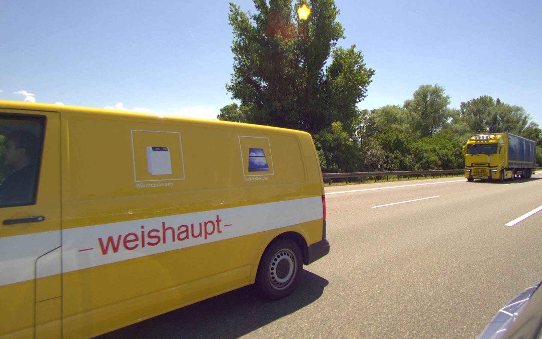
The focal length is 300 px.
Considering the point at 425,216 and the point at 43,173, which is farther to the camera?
the point at 425,216

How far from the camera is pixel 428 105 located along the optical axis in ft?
191

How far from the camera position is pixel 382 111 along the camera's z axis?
58.9 meters

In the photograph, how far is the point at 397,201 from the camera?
37.3 ft

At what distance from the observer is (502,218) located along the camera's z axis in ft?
26.2

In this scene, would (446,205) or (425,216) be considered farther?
(446,205)

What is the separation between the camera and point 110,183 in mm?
2332

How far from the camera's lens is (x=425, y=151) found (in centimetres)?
3719

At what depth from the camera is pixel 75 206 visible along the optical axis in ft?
6.67

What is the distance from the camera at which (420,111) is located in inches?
2193

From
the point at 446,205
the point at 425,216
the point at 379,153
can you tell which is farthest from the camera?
the point at 379,153

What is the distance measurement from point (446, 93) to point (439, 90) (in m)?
1.73

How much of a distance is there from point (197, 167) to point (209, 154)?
18 centimetres

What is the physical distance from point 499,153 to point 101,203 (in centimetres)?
2955

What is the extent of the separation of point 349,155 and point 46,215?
80.6 ft

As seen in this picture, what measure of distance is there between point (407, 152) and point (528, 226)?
2805 cm

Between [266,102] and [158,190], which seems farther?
[266,102]

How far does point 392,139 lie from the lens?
3385 centimetres

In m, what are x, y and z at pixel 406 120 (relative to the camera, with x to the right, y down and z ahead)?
(26.08, -9.16, 57.38)

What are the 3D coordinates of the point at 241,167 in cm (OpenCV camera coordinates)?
(-30, -2, 301)

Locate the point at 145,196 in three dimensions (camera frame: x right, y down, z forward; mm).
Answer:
(-983, 199, 2333)

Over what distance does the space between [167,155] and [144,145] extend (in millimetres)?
284

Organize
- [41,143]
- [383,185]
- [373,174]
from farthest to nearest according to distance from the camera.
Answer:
[373,174] → [383,185] → [41,143]
